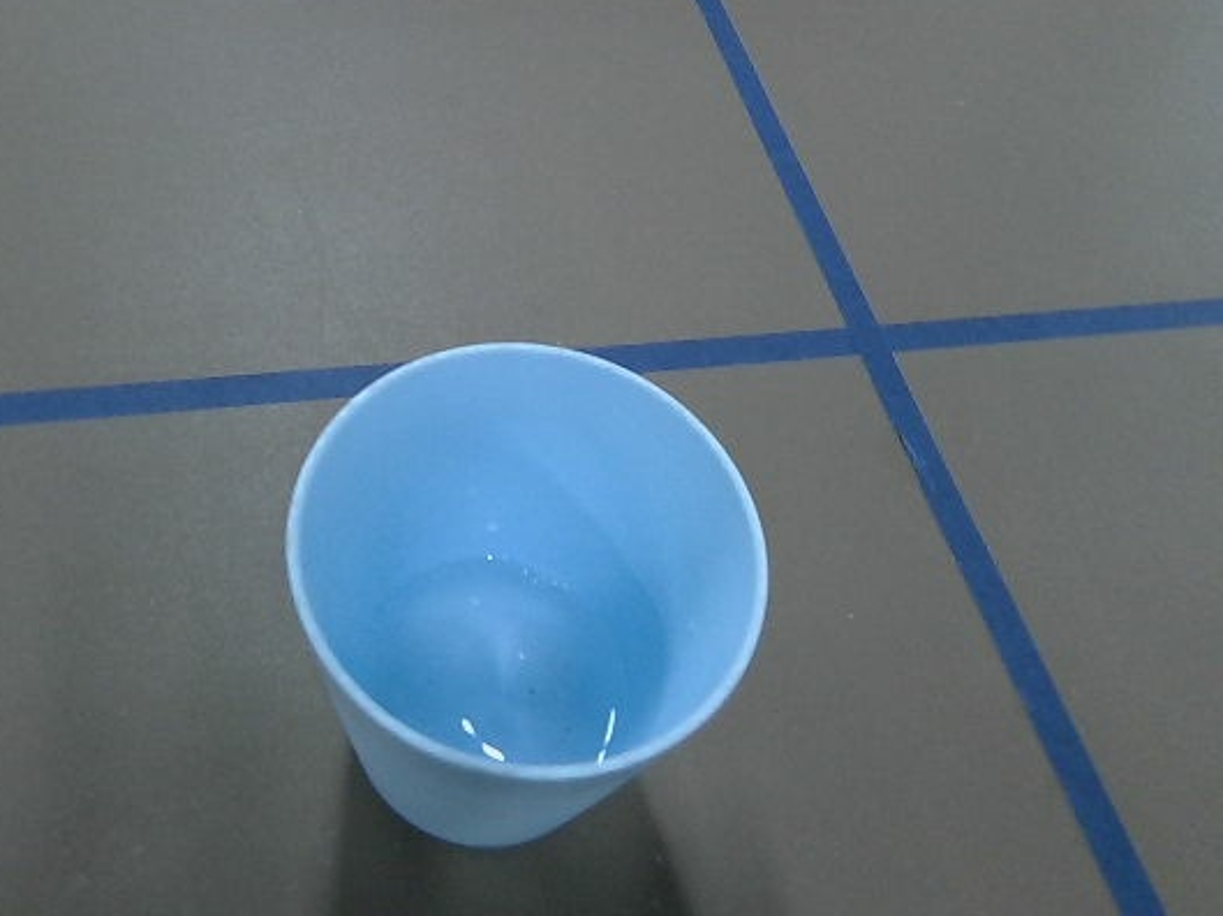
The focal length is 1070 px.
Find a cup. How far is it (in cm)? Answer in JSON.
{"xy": [525, 547], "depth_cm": 23.8}
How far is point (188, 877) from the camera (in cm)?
21.1
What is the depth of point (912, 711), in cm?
24.8
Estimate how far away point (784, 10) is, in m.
0.414
